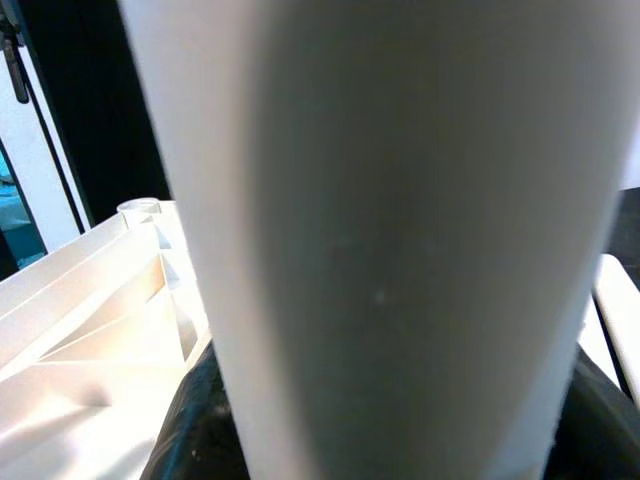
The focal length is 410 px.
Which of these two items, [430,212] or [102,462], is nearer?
[430,212]

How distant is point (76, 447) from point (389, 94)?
0.260m

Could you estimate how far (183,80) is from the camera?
0.044m

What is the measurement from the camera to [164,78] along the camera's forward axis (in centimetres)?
4.6

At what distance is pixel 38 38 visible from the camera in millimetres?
836

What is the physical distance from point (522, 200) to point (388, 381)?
26 millimetres

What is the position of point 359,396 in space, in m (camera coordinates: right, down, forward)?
(0.005, 0.020, 0.051)

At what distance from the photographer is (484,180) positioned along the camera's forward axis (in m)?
0.041

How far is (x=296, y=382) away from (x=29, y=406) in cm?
27.0

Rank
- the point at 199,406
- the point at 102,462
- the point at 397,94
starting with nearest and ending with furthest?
1. the point at 397,94
2. the point at 199,406
3. the point at 102,462

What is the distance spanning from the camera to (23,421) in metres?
0.232

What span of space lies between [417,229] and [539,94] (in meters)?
0.018

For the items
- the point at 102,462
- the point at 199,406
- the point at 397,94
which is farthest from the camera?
the point at 102,462

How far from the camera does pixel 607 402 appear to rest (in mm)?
61

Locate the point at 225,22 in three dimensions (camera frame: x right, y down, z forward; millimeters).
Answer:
(-9, -20, 38)

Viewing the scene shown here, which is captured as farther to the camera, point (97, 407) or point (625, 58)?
point (97, 407)

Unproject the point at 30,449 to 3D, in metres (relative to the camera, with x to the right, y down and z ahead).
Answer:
(-0.156, 0.115, 0.216)

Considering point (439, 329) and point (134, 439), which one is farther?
point (134, 439)

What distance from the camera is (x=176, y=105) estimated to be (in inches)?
1.79

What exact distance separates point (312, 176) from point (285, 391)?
0.095 ft

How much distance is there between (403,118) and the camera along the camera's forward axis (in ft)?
0.126

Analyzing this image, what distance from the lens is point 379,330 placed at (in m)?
0.047
